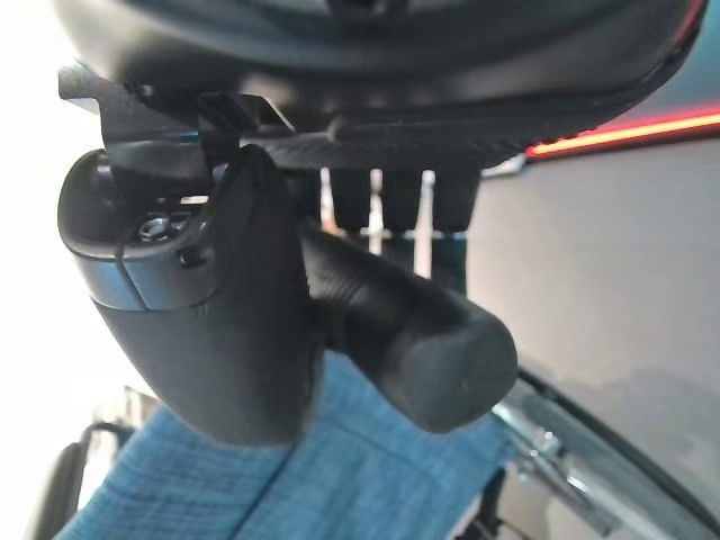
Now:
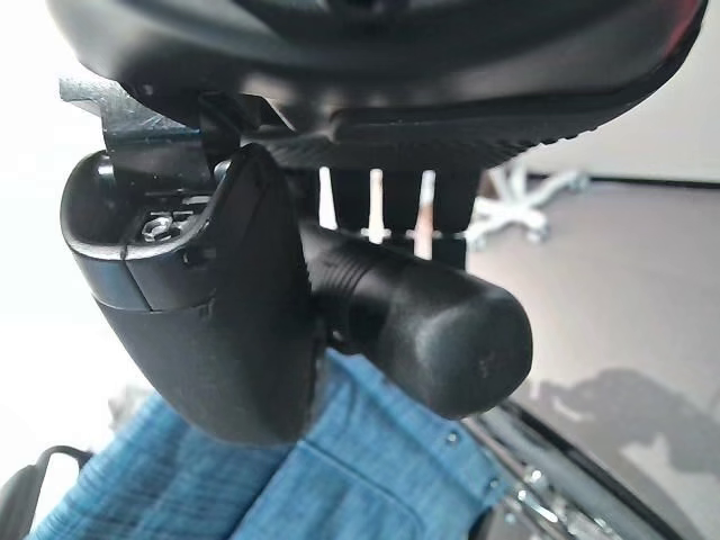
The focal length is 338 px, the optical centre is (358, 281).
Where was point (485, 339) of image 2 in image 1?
on the gripper
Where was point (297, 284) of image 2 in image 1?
on the gripper
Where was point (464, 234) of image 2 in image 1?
on the gripper
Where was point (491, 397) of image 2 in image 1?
on the gripper
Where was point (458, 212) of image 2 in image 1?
on the gripper
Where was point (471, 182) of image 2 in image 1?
on the gripper
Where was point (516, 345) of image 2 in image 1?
on the gripper
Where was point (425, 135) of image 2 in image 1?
on the gripper
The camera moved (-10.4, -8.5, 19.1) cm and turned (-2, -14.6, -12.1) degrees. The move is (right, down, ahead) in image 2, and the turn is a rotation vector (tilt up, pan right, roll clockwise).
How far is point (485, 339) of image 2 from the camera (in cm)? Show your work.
Same point in image 1: it moves with the camera, so can't triangulate
Depth: about 6.3 cm
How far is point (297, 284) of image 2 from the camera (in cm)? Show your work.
Same point in image 1: it moves with the camera, so can't triangulate
Depth: about 6.9 cm
